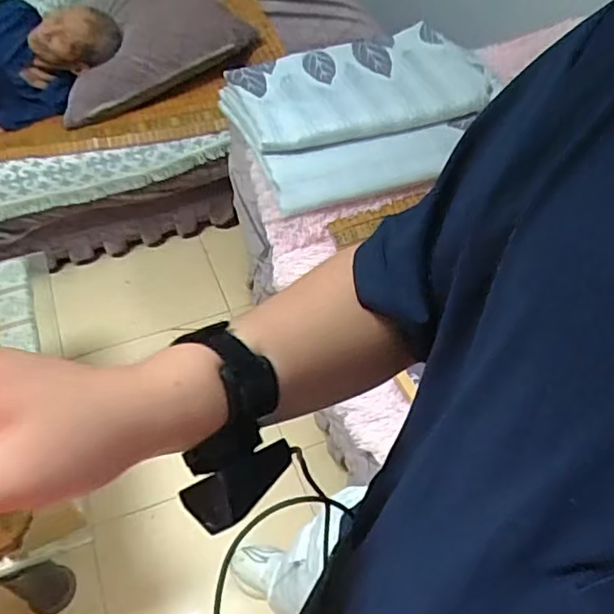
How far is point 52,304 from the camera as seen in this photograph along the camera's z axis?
6.041 ft

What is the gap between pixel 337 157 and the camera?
4.570 feet

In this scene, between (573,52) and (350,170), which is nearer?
(573,52)

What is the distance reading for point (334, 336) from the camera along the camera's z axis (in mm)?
364

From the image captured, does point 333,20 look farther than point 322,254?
Yes

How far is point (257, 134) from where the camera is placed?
4.682 ft

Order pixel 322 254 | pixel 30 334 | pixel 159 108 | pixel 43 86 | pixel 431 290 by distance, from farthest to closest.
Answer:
pixel 43 86
pixel 159 108
pixel 322 254
pixel 30 334
pixel 431 290

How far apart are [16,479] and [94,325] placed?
1.739 meters

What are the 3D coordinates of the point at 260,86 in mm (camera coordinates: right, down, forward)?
(-114, -540, 1483)

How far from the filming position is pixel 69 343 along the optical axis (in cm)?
182.7

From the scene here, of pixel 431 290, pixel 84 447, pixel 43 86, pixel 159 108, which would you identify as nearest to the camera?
pixel 84 447

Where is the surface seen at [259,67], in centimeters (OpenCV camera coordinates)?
(-12.1, -61.4, 155.4)

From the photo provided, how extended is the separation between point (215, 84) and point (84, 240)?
0.684 metres

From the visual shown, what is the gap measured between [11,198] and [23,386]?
1.745 m

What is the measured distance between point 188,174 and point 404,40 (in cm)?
75.0

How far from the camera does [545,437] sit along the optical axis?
25.0cm

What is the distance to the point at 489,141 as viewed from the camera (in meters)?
0.308

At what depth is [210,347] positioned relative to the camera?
1.041ft

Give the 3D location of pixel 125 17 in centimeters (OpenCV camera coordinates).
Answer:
(-59.7, -95.1, 199.2)

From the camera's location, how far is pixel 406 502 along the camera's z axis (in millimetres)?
371

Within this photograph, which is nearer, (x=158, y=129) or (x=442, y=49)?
(x=442, y=49)

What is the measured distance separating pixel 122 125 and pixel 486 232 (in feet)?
5.713

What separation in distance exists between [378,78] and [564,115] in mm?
1380
